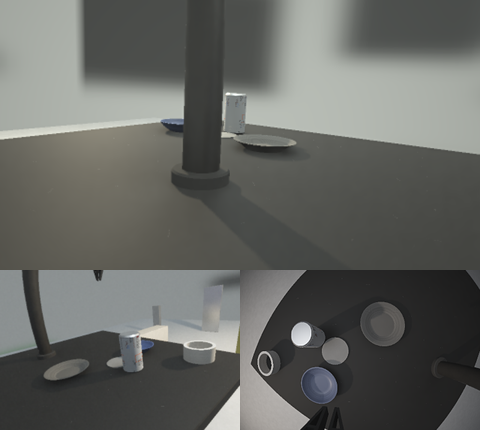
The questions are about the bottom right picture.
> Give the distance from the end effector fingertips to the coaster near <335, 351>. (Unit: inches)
11.7 inches
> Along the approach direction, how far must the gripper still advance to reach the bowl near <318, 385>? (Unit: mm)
263 millimeters
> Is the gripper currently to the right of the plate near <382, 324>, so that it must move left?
No
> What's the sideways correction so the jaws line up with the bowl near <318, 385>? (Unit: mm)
124 millimeters left
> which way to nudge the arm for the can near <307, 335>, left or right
Left
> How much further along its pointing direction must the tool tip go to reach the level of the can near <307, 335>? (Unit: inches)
7.2 inches
